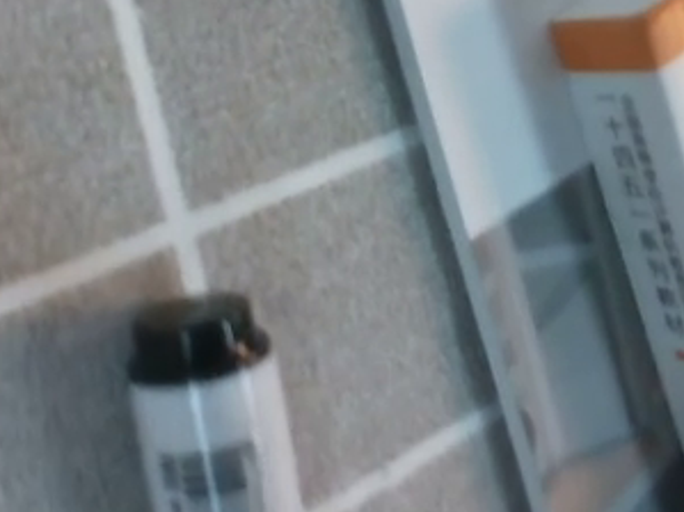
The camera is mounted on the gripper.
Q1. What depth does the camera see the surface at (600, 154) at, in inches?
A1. 7.2 in.

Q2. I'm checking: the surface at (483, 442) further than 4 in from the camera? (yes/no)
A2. Yes.

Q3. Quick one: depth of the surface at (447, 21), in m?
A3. 0.170 m.

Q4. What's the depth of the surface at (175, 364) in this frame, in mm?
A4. 139 mm.

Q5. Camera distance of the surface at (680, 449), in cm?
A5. 20.1 cm.

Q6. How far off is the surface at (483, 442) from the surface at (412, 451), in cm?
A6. 1.2 cm.

